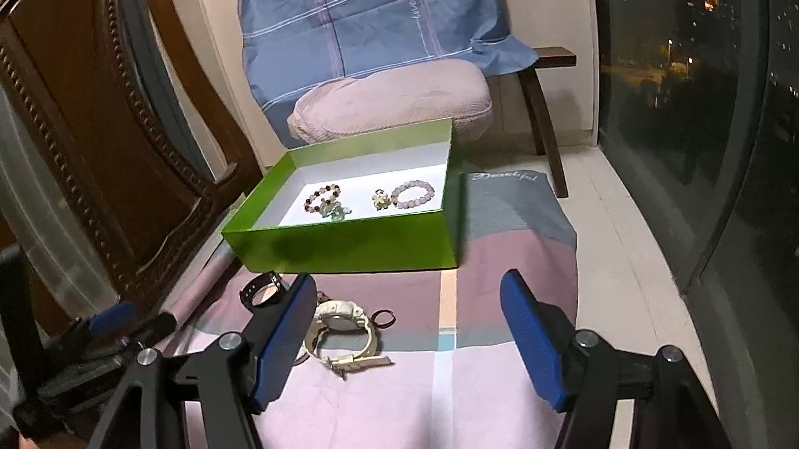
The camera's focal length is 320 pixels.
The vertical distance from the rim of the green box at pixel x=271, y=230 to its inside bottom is 70 mm.
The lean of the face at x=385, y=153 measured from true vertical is 9 deg.
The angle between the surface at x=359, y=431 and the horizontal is 0 deg.
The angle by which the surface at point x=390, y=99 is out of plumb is 87 deg.
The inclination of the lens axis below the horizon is 38 deg.
